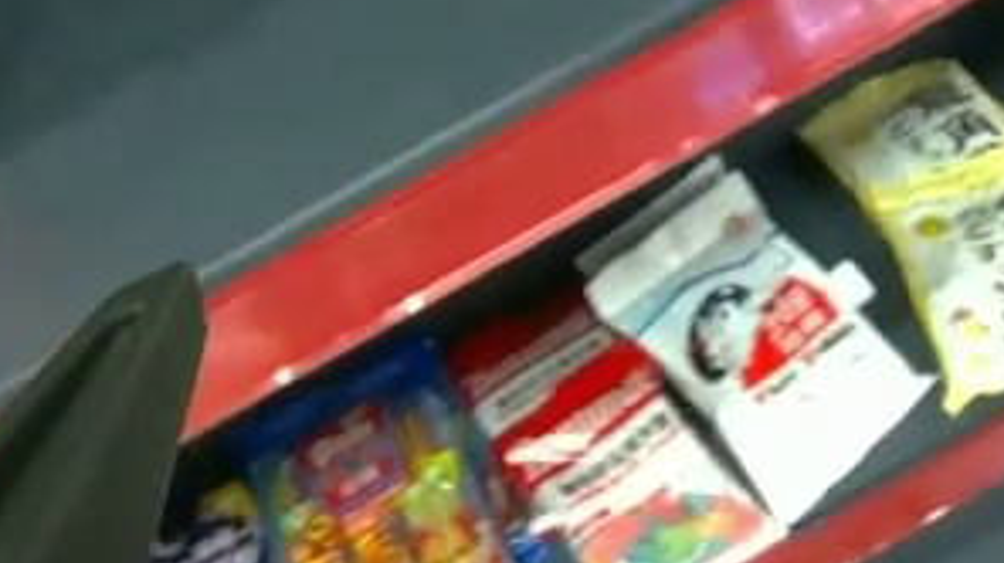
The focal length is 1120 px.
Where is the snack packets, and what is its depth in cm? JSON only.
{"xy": [656, 422], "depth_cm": 74.1}
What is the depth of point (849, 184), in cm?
83.7
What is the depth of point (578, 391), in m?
0.779
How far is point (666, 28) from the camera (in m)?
0.384
